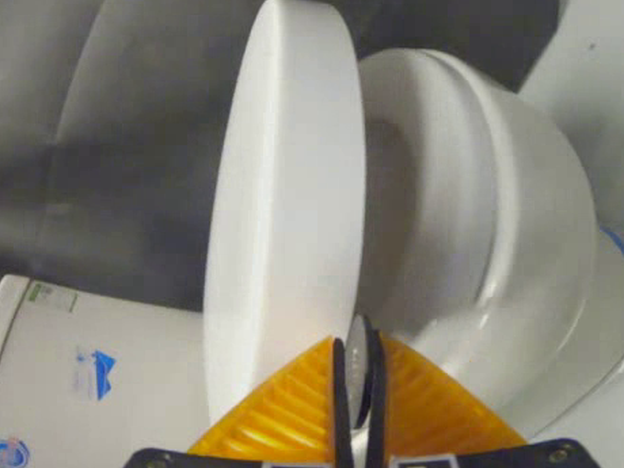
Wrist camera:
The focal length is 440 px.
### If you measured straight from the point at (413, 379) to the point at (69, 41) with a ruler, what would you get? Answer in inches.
26.5 inches

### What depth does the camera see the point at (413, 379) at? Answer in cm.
11.6 centimeters

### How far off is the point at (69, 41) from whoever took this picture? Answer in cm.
52.9 centimeters

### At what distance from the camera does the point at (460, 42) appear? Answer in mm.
605 millimeters

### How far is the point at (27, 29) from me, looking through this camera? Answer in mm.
501 millimeters

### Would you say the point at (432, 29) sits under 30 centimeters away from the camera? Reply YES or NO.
NO

